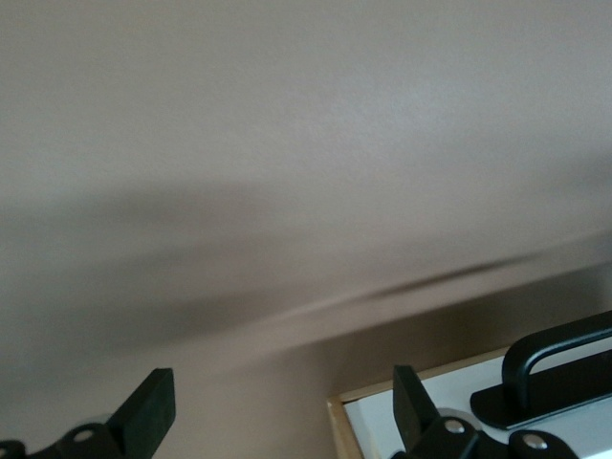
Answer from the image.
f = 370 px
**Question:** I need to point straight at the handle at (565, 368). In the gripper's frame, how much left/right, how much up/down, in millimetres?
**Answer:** 170 millimetres to the right, 27 millimetres down.

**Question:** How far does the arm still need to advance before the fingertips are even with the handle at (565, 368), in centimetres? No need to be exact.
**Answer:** 6 centimetres.

